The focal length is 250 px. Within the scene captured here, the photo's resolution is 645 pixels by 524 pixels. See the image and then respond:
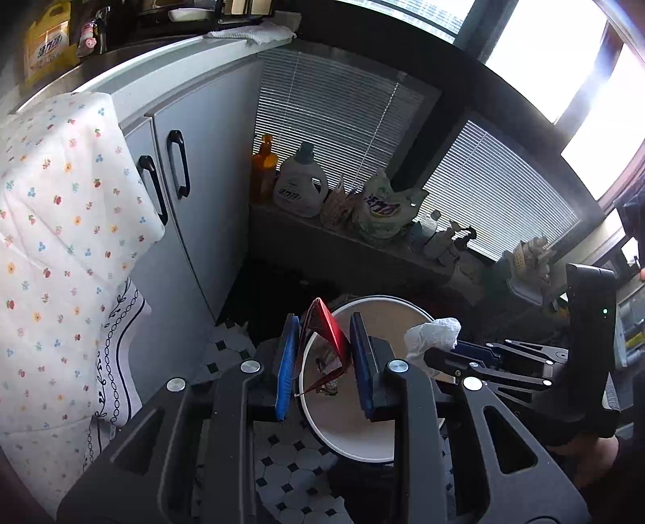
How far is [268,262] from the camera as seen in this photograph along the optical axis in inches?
41.13

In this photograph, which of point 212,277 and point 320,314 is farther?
point 212,277

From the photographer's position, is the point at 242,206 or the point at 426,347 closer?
the point at 426,347

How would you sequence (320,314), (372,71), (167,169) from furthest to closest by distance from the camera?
(372,71), (167,169), (320,314)

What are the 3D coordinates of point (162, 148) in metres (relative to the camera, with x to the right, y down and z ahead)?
(-0.206, -0.142, 0.248)

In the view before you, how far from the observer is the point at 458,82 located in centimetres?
43.7

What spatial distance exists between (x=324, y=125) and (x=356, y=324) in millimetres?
684

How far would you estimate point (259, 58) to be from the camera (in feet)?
1.203

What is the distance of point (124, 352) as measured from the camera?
252mm

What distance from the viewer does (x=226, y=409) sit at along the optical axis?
0.056 meters

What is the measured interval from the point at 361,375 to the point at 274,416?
0.033 meters

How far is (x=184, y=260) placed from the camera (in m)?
0.439

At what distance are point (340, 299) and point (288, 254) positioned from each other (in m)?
0.329

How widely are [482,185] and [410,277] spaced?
443 mm

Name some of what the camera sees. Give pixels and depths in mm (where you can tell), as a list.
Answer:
- floral cloth (61, 242)
- folded red wrapper (331, 331): 104 mm
- round white bin (383, 298): 351 mm

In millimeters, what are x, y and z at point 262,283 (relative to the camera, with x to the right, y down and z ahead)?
(-259, 109, 1049)

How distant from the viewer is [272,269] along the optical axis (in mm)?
1091

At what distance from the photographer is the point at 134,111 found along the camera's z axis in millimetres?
157
